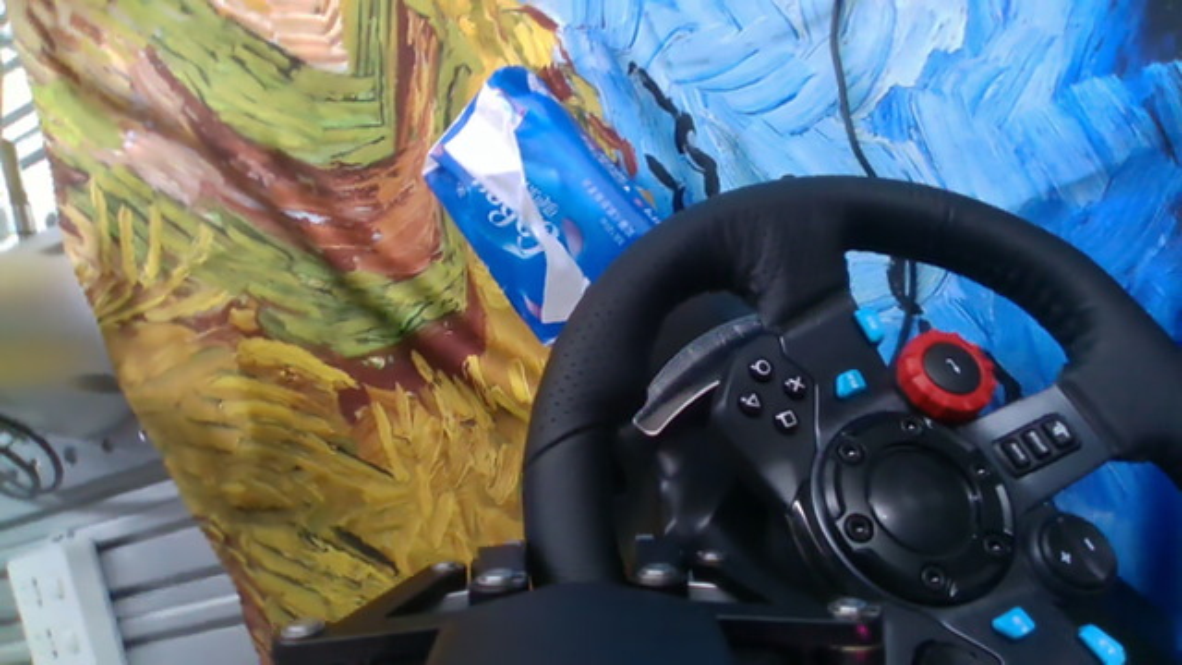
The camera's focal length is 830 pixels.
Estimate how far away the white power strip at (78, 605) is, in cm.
62.2
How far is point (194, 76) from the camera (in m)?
0.580
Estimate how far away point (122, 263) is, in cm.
58.9
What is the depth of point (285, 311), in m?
0.584
